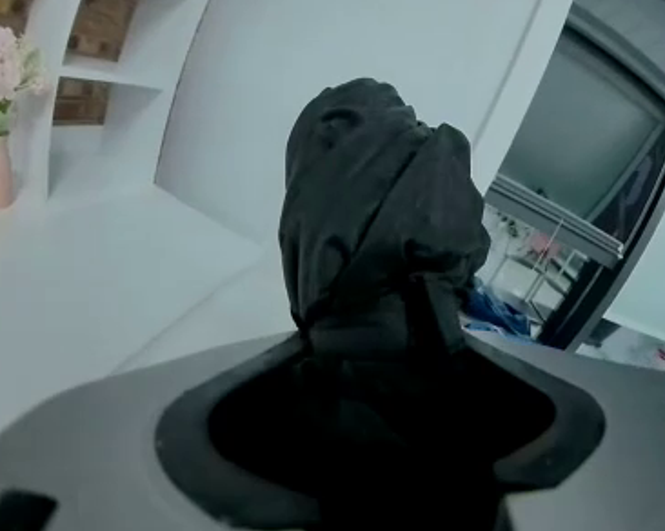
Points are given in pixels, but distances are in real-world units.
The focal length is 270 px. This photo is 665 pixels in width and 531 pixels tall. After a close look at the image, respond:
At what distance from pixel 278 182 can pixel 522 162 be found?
44.96 inches

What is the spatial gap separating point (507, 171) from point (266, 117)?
1.144 m

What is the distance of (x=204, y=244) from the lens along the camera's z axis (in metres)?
0.585

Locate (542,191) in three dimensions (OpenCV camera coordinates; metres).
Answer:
(1.081, -0.339, 1.132)

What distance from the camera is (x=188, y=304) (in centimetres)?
45.4

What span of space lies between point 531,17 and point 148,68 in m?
1.068

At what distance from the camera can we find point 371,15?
584 mm

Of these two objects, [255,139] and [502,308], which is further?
[502,308]

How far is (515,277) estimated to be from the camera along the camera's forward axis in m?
1.586

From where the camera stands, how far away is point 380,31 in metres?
0.601

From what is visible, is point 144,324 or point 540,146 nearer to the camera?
point 144,324

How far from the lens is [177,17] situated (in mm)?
436

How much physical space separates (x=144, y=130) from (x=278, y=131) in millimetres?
396

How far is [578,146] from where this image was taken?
918 mm

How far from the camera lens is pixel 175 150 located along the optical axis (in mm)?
946

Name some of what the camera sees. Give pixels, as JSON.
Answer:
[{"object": "umbrella", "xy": [380, 206]}]

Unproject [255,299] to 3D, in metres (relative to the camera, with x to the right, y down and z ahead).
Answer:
(-0.179, 0.080, 0.654)

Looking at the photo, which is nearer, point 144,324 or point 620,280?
point 144,324
